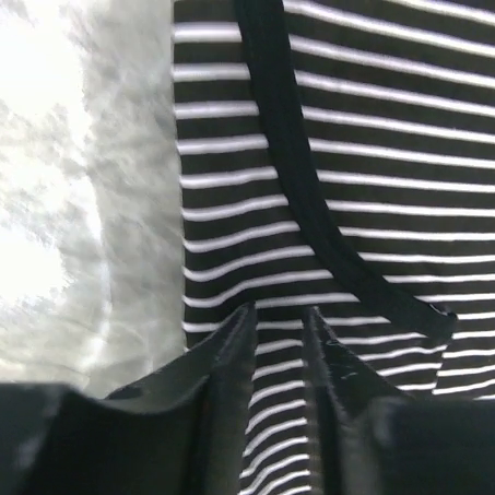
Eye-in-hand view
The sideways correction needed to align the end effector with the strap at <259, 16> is 0.004 meters left.
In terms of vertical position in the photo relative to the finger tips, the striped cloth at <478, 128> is further up.
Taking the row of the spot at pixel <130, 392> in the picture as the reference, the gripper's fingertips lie above it.
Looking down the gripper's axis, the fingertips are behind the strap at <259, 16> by 0.043 meters.
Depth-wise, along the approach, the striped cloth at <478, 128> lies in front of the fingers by 0.055 meters.
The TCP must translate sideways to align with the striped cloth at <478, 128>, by 0.071 meters right.
